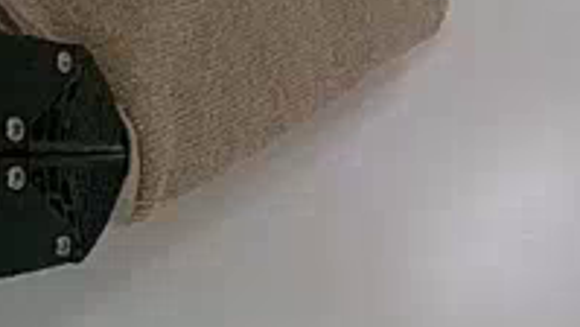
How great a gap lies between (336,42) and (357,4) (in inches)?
0.80

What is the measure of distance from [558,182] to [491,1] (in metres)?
0.109

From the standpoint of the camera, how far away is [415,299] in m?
0.300

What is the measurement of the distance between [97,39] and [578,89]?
0.281 m

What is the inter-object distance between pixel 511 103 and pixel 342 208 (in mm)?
122

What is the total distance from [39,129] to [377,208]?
0.166 metres

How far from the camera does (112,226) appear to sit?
0.241m

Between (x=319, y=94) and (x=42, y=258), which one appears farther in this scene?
(x=319, y=94)

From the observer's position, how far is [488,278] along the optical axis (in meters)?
0.322

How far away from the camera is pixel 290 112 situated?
25.4 cm

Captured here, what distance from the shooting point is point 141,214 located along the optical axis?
0.223 meters

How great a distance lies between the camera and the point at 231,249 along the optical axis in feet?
0.858

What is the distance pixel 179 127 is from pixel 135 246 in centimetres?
5.3

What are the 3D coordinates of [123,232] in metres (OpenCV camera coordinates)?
(-0.062, 0.025, 0.243)

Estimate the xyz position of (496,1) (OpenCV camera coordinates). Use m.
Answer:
(0.114, -0.089, 0.338)

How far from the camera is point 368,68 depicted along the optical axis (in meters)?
0.276

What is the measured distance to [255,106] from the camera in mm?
244

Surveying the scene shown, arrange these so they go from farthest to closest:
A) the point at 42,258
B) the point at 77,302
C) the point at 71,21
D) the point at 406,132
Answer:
the point at 406,132 → the point at 77,302 → the point at 71,21 → the point at 42,258

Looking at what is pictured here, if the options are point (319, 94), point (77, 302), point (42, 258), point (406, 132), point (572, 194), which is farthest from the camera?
point (572, 194)

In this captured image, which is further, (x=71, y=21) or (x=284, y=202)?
(x=284, y=202)

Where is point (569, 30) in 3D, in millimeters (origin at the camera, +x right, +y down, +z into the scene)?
(167, -79, 363)

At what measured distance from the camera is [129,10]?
21.2 centimetres

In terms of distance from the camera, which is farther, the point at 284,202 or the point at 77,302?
the point at 284,202
